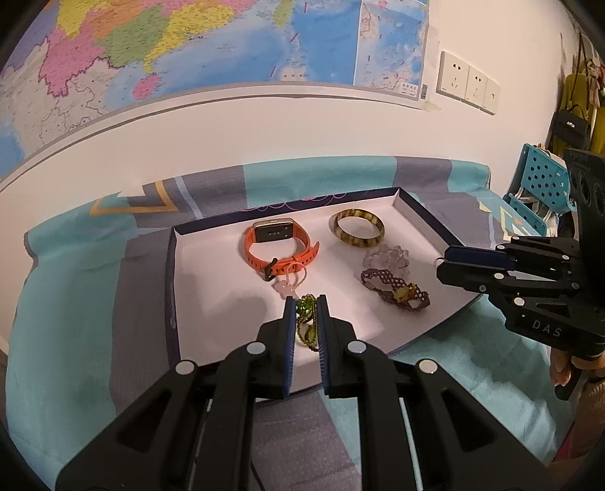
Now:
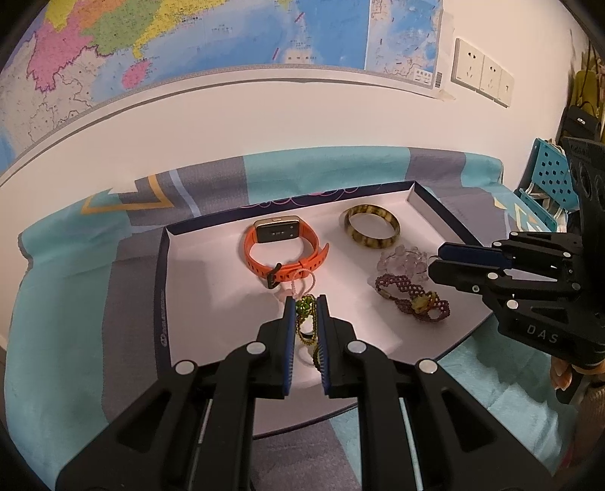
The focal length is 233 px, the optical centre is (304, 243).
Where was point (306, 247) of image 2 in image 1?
[299, 245]
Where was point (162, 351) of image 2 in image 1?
[172, 334]
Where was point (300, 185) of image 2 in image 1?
[294, 191]
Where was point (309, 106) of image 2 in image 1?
[303, 119]
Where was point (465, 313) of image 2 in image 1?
[443, 302]
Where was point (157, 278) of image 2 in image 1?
[167, 270]
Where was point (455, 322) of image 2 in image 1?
[434, 310]
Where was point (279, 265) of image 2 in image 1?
[275, 260]
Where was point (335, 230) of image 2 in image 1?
[325, 231]
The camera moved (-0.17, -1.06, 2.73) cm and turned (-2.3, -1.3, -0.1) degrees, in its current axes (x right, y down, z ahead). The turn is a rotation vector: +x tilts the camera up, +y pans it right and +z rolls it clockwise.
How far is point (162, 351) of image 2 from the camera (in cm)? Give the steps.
Same point in image 1: (172, 334)
Lens distortion: too large to triangulate
Depth ~ 11.8 cm
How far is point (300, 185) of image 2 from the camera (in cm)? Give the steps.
Same point in image 1: (294, 191)
Lens distortion: small
Corrected for the turn = (294, 191) rotated by (2.3, 1.3, 0.1) degrees = (299, 181)
Disparity in y = 181 - 185 = -4 px, too small to triangulate
Depth ~ 29.9 cm
